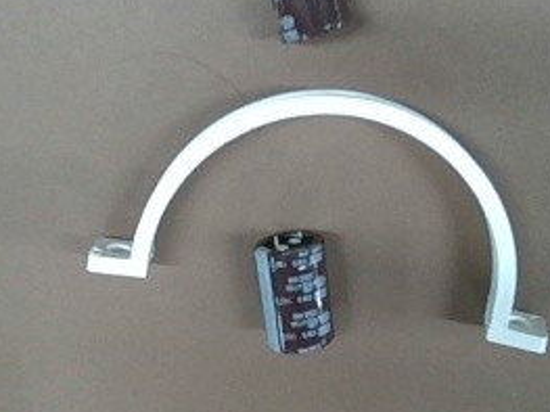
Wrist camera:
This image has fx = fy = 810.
Checking: how far is the spot at (218, 180) from my camera right now? Answer: Approximately 353 millimeters.
If I'm looking through this camera, how far away is the spot at (410, 63)? Answer: Approximately 336 millimeters.
What's the depth to the spot at (463, 402)? Answer: Approximately 378 millimeters.
